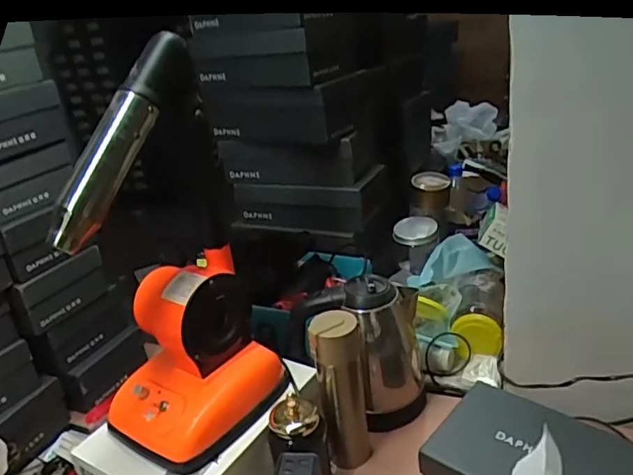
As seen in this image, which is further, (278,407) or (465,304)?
(465,304)

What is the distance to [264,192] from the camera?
1153 millimetres

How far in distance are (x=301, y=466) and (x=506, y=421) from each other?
27.1 centimetres

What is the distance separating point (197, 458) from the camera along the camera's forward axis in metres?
0.706

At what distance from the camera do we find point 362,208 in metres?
1.110

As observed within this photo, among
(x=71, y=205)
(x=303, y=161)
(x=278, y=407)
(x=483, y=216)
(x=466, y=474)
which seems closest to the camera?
(x=71, y=205)

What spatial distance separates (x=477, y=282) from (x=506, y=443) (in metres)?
0.431

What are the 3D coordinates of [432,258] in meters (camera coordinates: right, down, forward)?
(0.234, 0.043, 1.115)

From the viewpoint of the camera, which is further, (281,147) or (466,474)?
(281,147)

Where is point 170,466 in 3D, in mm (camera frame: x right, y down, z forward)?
(-186, 292, 704)

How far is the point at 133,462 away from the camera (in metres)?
0.724

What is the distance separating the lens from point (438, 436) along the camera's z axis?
2.311 feet

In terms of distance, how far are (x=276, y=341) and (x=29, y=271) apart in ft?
1.372

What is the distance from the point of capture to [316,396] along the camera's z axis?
32.12 inches

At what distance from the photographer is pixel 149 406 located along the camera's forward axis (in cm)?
72.4

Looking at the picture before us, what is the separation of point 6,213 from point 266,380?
47.1cm

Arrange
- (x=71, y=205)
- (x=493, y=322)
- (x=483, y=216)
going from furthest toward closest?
1. (x=483, y=216)
2. (x=493, y=322)
3. (x=71, y=205)

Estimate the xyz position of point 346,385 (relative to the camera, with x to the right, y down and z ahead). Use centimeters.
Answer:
(4.1, 20.4, 76.2)

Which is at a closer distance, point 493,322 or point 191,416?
point 191,416

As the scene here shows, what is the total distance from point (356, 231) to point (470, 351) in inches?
13.13

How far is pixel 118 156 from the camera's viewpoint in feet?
1.991

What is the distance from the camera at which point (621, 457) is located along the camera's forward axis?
2.083 ft

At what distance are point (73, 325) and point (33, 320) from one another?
9.1cm
